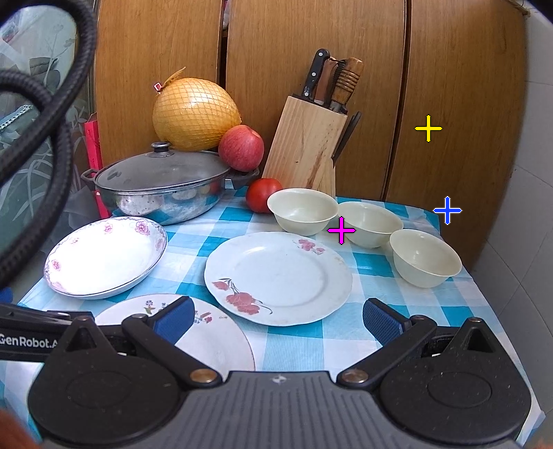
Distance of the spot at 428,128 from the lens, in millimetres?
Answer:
459
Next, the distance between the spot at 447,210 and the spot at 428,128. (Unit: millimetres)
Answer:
220
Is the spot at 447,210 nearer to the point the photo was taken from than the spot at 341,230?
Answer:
No.
